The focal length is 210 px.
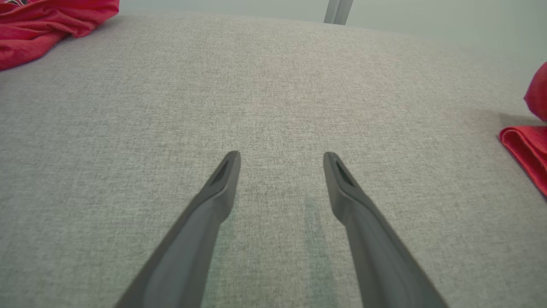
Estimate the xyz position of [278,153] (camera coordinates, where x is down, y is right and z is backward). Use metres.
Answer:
(0.004, 0.004, -0.143)

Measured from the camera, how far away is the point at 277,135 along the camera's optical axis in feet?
0.50

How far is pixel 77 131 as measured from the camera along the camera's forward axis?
137 mm

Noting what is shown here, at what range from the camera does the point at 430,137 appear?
16.9 centimetres

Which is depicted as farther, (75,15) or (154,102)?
(75,15)

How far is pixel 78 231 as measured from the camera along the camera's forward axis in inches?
4.02

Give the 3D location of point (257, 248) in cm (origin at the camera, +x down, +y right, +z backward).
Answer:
(5.3, -0.8, -10.8)

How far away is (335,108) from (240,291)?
148 millimetres

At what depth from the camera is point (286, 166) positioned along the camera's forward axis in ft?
0.45

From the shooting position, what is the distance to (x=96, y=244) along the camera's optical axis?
0.328 ft

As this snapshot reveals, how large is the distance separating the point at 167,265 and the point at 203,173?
0.08 m

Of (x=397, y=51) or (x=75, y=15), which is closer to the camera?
(x=75, y=15)

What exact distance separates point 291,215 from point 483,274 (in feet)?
0.39

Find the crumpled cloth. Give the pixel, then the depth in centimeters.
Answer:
(51, 21), 19.1 centimeters

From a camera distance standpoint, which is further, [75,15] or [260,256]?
[75,15]

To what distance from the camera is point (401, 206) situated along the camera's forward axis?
13.0 cm

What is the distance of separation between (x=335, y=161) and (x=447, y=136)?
14.2 cm

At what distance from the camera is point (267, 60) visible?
0.716 feet
